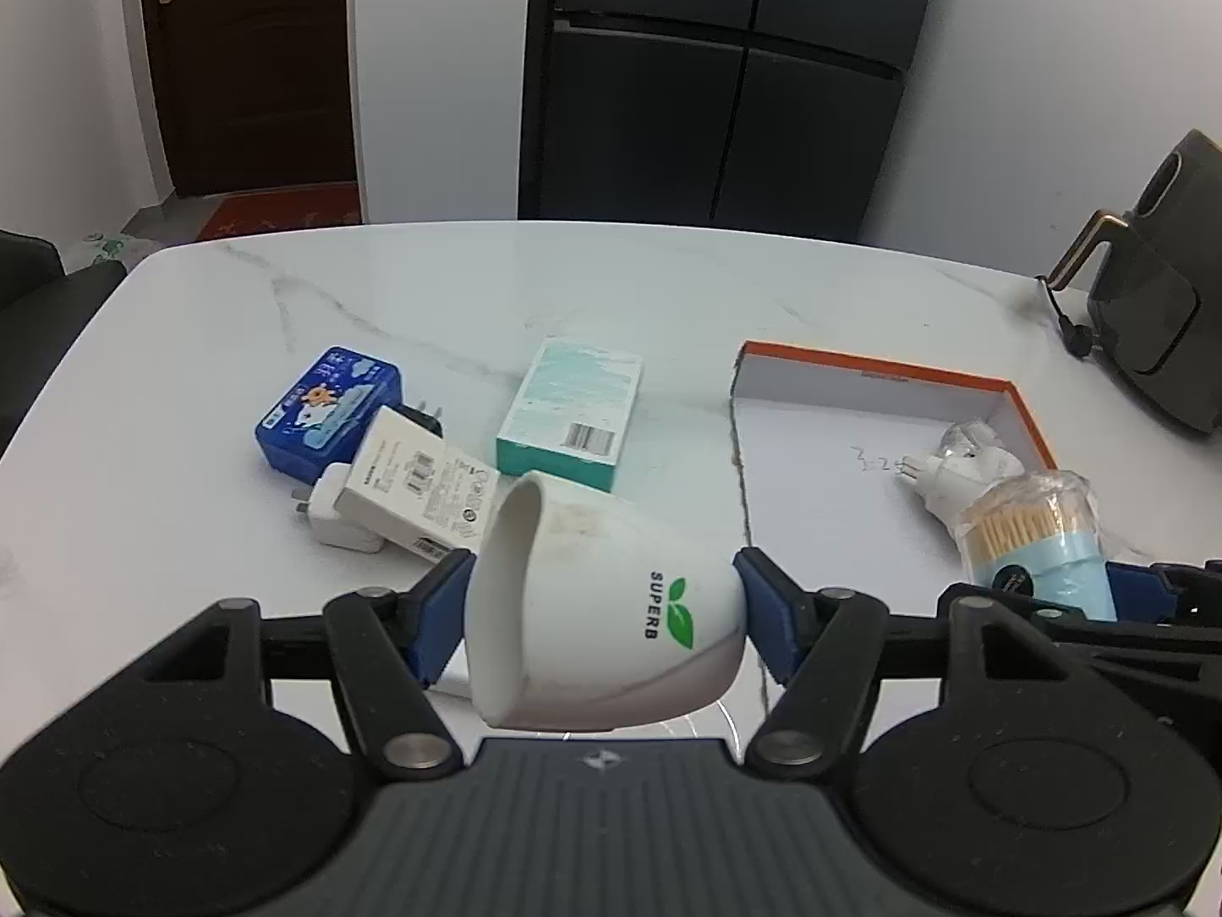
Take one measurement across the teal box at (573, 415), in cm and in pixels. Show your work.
Real size ≈ 7.0 cm
Opposite edges: (513, 401), (626, 429)
Size in the image = √((626 − 513)² + (429 − 401)²) = 116 px
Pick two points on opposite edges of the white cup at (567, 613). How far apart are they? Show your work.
Real size ≈ 6.0 cm
Opposite edges: (470, 587), (741, 660)
Size in the image = √((741 − 470)² + (660 − 587)²) = 281 px
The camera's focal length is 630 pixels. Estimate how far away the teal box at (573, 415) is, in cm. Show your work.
Depth = focal length × real size / size in the image = 630 × 7.0 / 116 = 38.0 cm
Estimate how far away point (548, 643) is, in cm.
10.6
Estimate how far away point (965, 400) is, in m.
0.434
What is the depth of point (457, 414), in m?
0.406
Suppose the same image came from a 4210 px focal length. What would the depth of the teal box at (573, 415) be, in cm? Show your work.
Depth = focal length × real size / size in the image = 4210 × 7.0 / 116 = 254.1 cm
